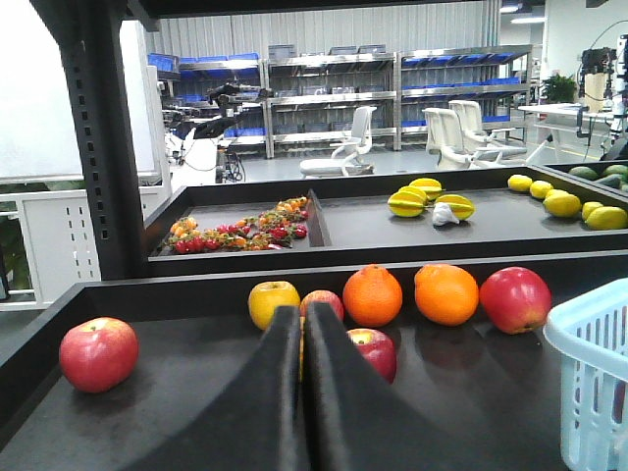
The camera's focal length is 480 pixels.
[request] Tell me the distance from the viewpoint to the spot at pixel (475, 222).
[reply] The spot at pixel (475, 222) sits about 1.24 metres away.
[request] How much larger is the depth of the spot at pixel (528, 217) than that of the spot at pixel (77, 369)?
[reply] That's about 0.67 metres.
[request] what's the real distance the spot at pixel (76, 129) to the spot at pixel (197, 212)
[reply] About 0.73 metres apart.
[request] What is the distance between the camera and the spot at pixel (197, 212)?
[reply] 1.47 metres from the camera.
[request] Which one is less deep in the scene, the spot at pixel (76, 129) or the spot at pixel (225, 198)?
[reply] The spot at pixel (76, 129) is nearer the lens.
[request] Say the depth of the spot at pixel (88, 445).
[reply] 0.52 metres or so.
[request] In the actual world, the spot at pixel (475, 222) is how far from the spot at pixel (528, 217)?
[reply] I get 0.14 metres.
